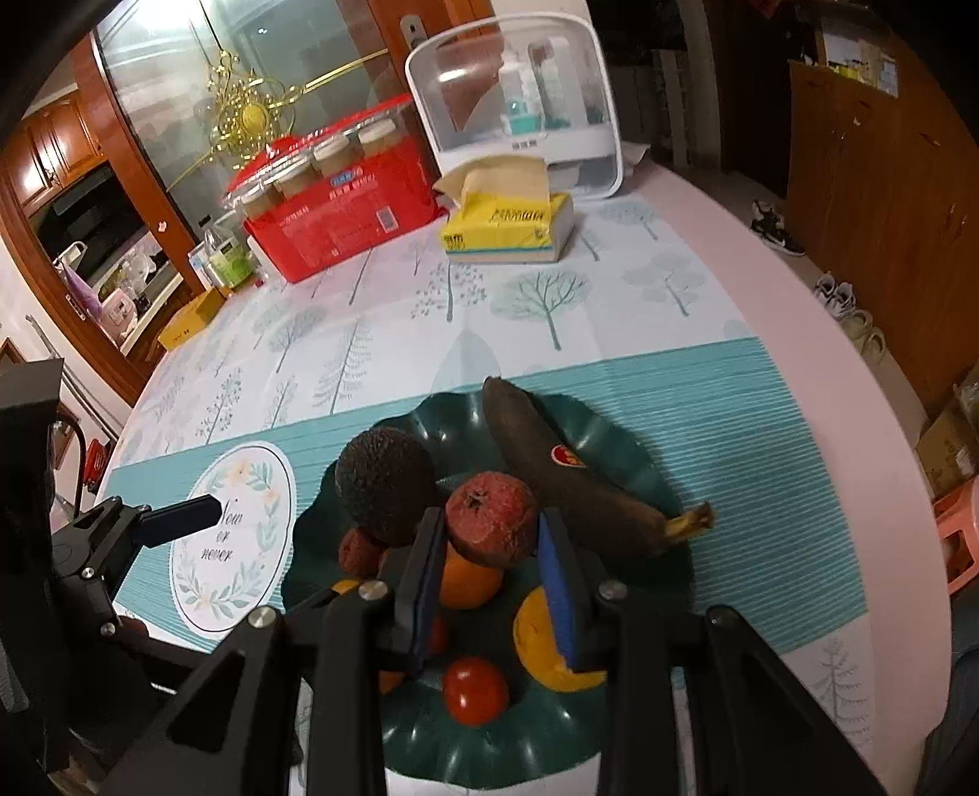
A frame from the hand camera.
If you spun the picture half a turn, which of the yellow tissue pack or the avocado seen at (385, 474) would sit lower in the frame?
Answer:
the yellow tissue pack
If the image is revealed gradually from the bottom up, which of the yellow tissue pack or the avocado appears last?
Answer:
the yellow tissue pack
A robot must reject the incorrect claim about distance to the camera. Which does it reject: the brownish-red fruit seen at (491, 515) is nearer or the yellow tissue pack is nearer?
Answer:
the yellow tissue pack is nearer
